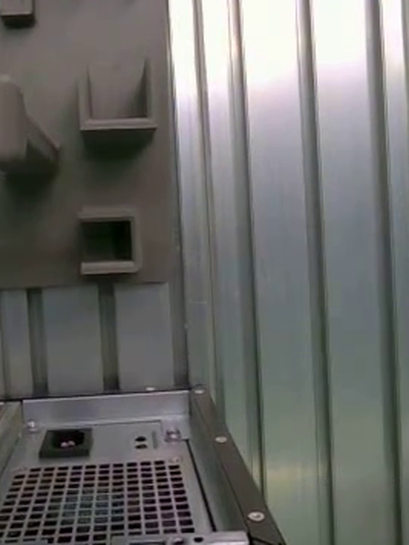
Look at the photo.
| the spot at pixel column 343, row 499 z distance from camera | 369 millimeters |
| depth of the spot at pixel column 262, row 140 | 344 millimeters |
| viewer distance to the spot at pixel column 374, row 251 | 359 millimeters |
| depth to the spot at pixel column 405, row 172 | 357 millimeters |
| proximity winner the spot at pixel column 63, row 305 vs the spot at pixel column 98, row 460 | the spot at pixel column 98, row 460 |
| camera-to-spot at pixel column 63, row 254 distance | 329 millimeters |
